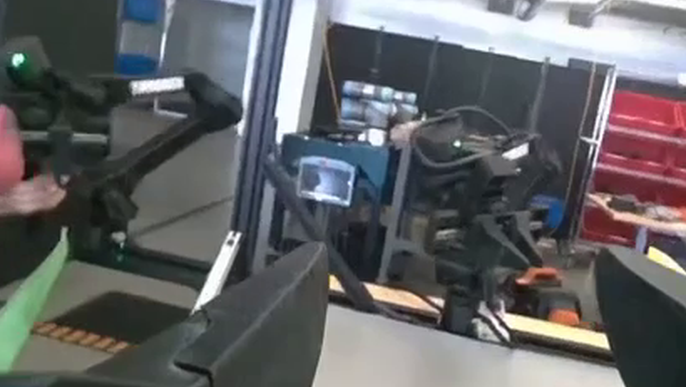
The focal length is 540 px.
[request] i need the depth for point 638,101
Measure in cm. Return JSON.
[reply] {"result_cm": 389.3}
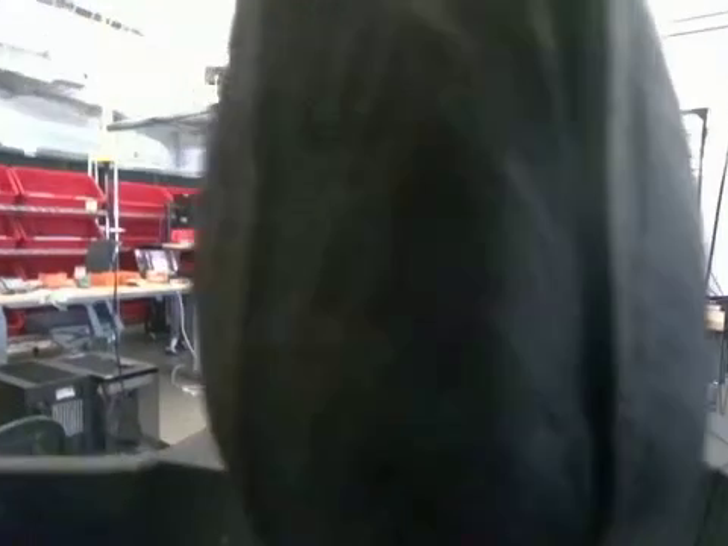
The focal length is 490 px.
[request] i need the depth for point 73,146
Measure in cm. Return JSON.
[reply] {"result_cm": 417.6}
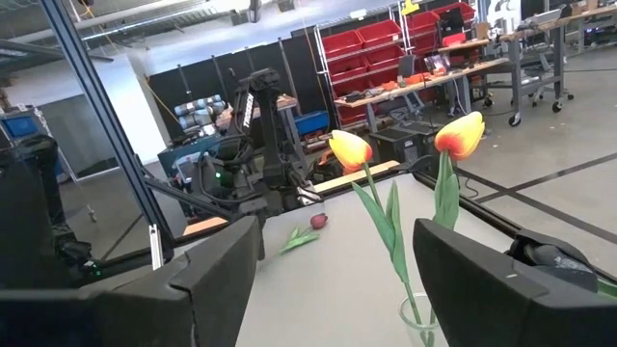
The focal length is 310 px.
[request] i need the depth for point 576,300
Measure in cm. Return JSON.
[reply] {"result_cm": 5.6}
